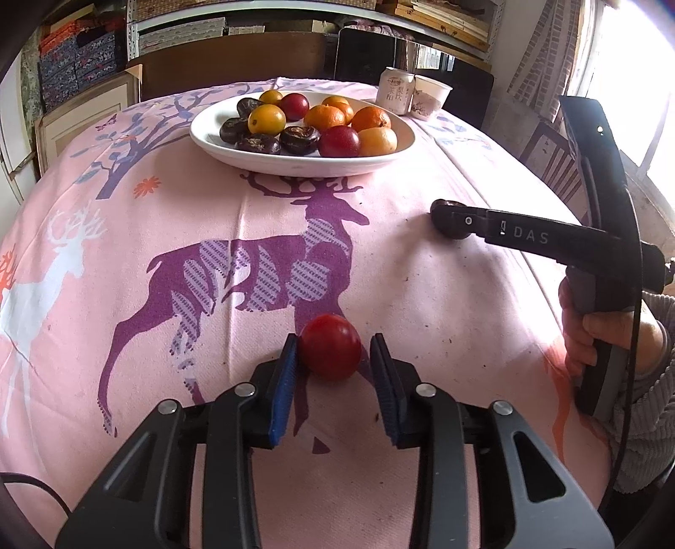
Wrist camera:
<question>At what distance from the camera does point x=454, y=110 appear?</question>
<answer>roughly 111.0 centimetres</answer>
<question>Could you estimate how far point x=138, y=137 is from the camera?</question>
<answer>roughly 26.3 centimetres</answer>
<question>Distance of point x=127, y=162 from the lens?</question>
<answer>roughly 21.9 centimetres</answer>
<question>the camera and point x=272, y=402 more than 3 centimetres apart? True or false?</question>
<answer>true</answer>
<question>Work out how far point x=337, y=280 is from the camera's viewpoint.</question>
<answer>roughly 15.9 centimetres</answer>
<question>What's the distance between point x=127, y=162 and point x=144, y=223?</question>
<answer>roughly 15.0 centimetres</answer>
